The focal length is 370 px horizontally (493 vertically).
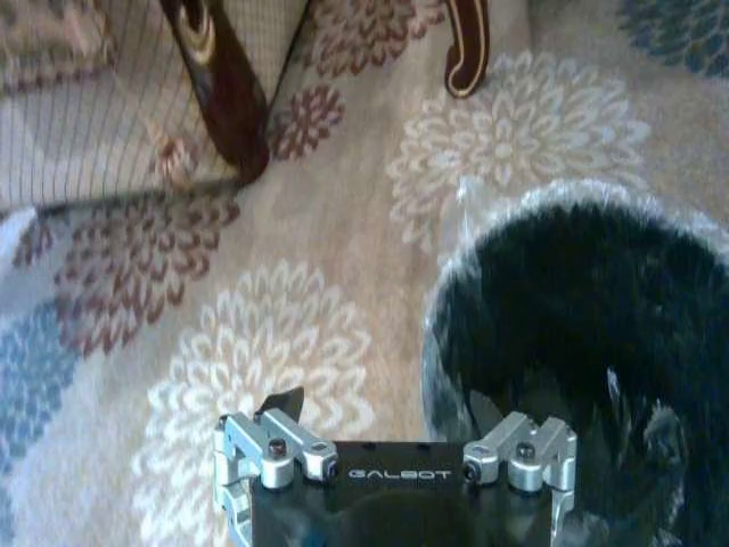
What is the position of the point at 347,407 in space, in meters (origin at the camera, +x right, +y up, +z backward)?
(-0.032, -0.150, -0.567)

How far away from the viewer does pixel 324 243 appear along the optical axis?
0.741 metres

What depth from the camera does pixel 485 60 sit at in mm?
756

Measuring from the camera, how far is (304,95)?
100.8cm

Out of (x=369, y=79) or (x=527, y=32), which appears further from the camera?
(x=369, y=79)

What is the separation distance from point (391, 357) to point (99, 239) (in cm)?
89.5

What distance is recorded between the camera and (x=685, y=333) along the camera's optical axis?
11.35 inches

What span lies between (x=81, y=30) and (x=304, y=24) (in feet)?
2.567

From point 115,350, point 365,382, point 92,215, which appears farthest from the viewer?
point 92,215

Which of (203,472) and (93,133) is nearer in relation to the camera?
(203,472)

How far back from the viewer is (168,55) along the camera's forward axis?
689 millimetres

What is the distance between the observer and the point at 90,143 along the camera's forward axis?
0.847 metres

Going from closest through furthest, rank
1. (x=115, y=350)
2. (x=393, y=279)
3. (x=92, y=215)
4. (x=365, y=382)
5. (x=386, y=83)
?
(x=365, y=382)
(x=393, y=279)
(x=115, y=350)
(x=386, y=83)
(x=92, y=215)

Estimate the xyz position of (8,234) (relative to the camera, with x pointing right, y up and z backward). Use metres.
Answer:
(-1.145, 0.102, -1.168)

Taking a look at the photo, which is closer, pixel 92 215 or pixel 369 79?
pixel 369 79

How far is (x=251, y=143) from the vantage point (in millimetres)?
860

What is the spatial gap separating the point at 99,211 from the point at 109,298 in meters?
0.308

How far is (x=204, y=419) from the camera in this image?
0.638 m

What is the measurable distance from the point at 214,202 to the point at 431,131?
542mm

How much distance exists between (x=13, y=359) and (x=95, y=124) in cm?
47.9

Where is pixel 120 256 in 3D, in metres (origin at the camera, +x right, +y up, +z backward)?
(-0.635, 0.038, -0.938)

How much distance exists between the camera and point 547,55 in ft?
2.534

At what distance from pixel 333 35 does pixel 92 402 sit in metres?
0.932
